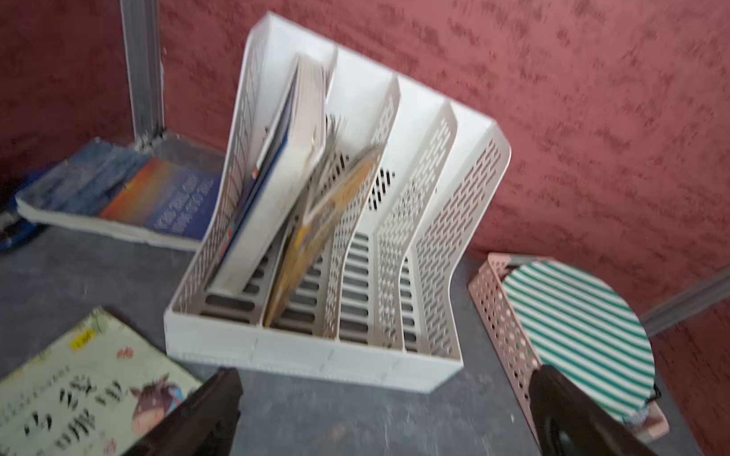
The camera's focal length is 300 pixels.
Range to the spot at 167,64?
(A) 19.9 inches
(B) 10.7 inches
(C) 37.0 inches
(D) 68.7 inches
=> (A) 19.9 inches
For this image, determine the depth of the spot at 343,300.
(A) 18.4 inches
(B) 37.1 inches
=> (A) 18.4 inches
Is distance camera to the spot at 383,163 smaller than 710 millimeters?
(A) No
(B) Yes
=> (B) Yes
